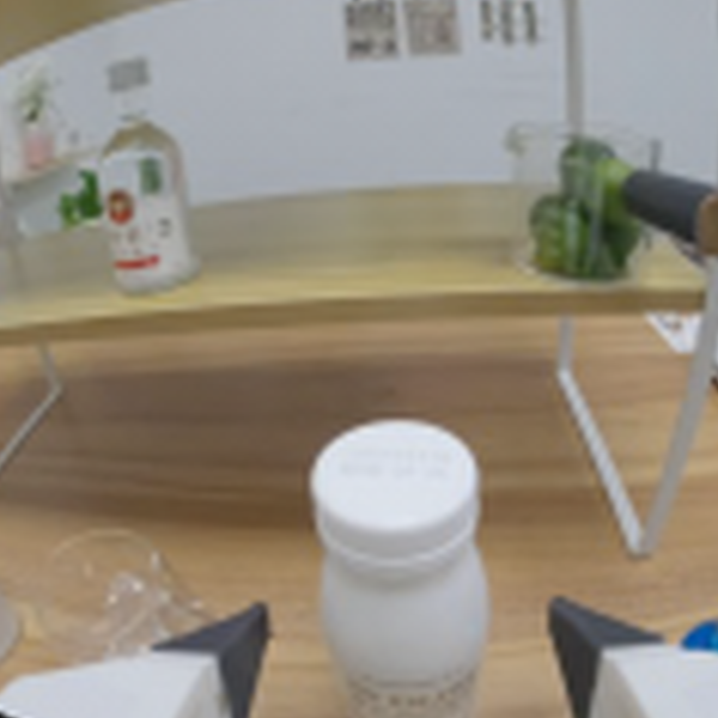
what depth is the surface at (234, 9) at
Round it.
The surface at (234, 9) lies at roughly 165 cm from the camera.
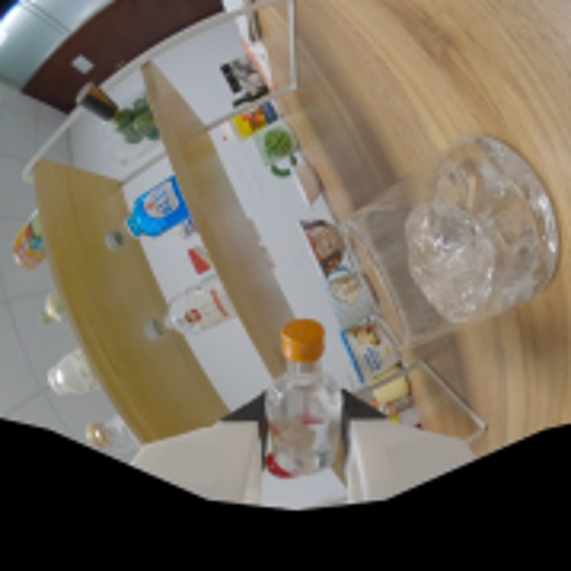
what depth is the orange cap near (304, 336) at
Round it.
The orange cap near (304, 336) lies at roughly 10 cm from the camera.
